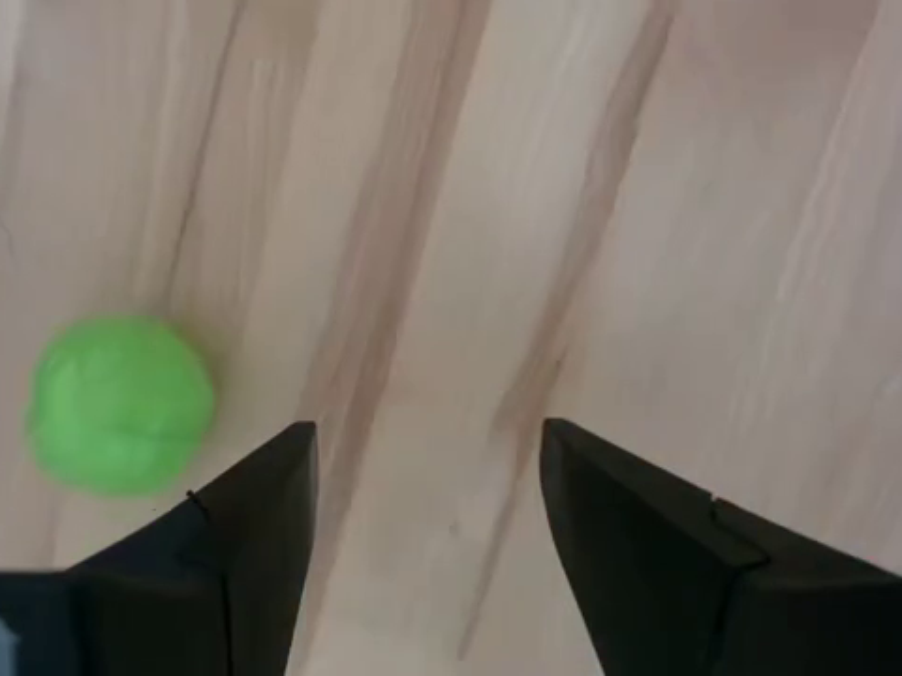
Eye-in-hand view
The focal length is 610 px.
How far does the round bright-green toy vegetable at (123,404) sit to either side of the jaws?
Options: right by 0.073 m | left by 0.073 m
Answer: left by 0.073 m
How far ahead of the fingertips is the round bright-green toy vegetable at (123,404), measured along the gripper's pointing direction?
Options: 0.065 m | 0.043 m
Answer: 0.043 m
